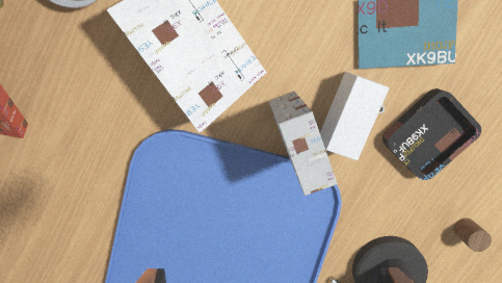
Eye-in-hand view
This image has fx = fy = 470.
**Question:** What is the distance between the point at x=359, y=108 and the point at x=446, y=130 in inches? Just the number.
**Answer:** 5

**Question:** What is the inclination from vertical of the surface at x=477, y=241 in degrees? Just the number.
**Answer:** 90

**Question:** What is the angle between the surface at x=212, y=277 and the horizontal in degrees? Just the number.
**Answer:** 0

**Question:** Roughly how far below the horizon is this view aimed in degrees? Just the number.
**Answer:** 76

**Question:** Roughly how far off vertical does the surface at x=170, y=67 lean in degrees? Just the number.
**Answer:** 45

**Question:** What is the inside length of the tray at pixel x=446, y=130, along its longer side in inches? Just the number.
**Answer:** 3

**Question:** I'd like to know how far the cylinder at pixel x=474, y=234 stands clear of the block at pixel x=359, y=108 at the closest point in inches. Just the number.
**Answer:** 7

